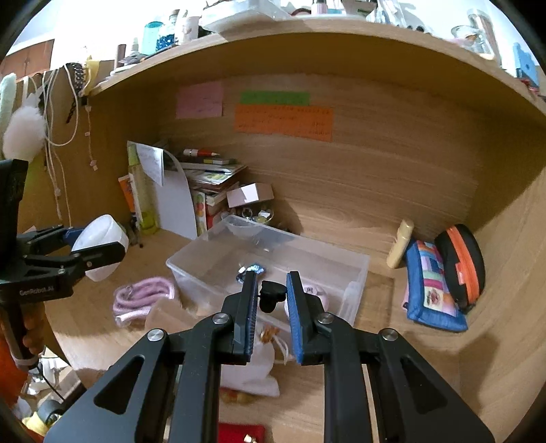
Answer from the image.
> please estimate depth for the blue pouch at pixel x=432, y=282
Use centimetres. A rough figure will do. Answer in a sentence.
The depth of the blue pouch at pixel x=432, y=282 is 24 centimetres.
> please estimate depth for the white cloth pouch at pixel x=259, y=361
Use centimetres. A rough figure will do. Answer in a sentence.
The depth of the white cloth pouch at pixel x=259, y=361 is 19 centimetres.
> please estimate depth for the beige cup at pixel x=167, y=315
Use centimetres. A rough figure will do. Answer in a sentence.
The depth of the beige cup at pixel x=167, y=315 is 21 centimetres.
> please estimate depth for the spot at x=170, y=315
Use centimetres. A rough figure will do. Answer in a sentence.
The depth of the spot at x=170, y=315 is 21 centimetres.
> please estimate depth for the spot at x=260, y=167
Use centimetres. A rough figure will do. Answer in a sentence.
The depth of the spot at x=260, y=167 is 44 centimetres.
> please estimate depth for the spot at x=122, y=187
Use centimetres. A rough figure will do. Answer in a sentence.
The depth of the spot at x=122, y=187 is 43 centimetres.
